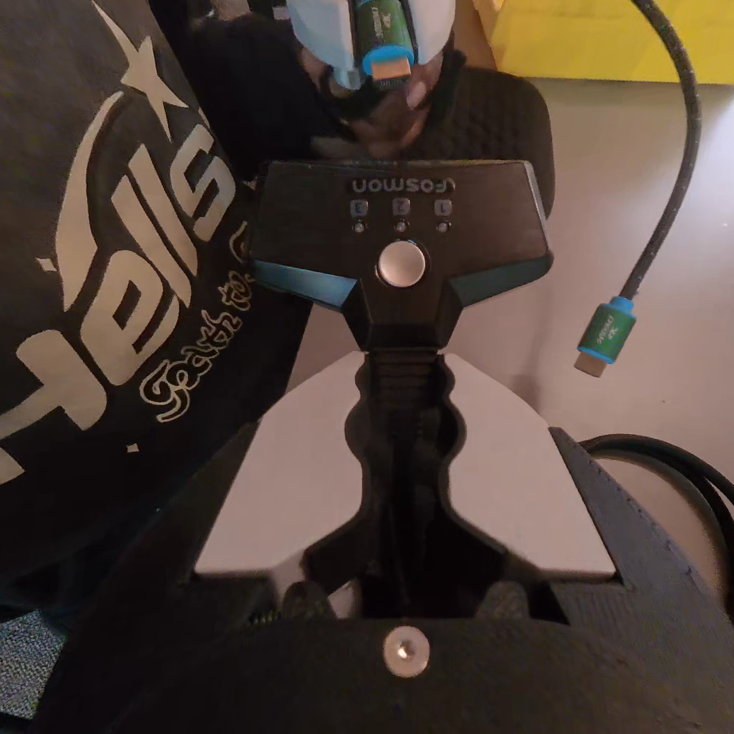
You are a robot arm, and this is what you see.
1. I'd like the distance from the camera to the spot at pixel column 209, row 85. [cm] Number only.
31.7
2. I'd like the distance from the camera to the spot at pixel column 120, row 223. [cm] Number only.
22.2
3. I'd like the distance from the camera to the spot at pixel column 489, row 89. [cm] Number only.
32.8
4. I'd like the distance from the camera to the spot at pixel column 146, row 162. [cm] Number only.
23.6
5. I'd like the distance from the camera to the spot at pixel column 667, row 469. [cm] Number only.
20.5
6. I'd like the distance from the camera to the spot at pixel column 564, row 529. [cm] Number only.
6.5
